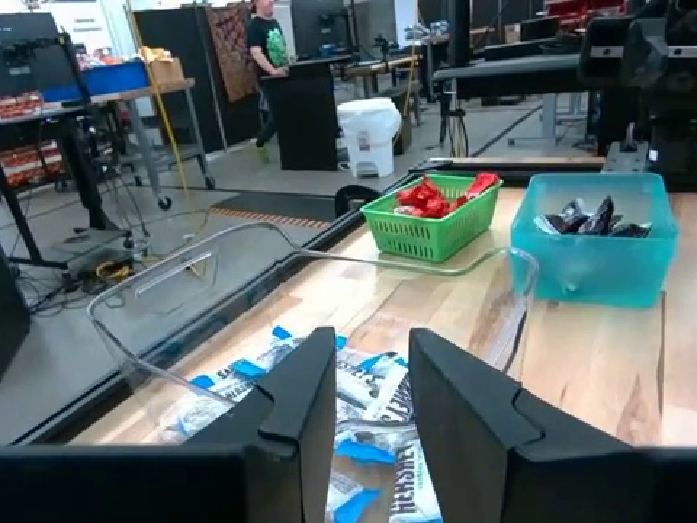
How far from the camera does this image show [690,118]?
593 mm

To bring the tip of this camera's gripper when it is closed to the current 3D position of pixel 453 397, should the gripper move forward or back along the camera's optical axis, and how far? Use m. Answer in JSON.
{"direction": "back", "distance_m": 0.032}

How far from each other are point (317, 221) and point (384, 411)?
3015 mm

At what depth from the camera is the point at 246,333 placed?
447 mm

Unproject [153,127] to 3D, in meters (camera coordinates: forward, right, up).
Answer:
(4.380, -1.853, 1.271)

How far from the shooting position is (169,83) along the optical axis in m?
3.890

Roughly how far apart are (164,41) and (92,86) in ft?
5.078

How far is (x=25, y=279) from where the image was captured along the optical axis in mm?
2912

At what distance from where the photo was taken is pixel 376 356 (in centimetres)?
37.3

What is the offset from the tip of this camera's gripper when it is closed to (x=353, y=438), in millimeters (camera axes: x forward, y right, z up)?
(175, -3, -87)

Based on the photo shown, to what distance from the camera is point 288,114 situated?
14.258ft

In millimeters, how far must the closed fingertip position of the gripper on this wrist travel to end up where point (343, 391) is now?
235

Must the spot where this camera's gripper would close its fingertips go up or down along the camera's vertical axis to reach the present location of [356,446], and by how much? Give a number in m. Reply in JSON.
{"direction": "down", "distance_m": 0.089}

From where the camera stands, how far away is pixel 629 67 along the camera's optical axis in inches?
18.45

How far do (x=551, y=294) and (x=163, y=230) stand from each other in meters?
3.528

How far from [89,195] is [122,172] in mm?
939

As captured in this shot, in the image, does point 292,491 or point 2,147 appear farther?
point 2,147

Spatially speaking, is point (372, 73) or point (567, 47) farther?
point (372, 73)

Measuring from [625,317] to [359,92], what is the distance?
466.6cm

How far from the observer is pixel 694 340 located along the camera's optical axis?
0.353 m

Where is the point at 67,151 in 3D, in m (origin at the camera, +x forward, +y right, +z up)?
(3.181, -1.955, 0.762)

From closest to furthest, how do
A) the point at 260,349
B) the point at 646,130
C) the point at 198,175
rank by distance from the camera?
the point at 260,349 → the point at 646,130 → the point at 198,175

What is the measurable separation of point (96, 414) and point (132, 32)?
4.822 meters

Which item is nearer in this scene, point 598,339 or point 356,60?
point 598,339

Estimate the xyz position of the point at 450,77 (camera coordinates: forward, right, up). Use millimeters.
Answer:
(1084, 232, 419)

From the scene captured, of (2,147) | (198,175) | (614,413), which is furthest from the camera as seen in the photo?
(198,175)

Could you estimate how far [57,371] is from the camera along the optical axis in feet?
6.453
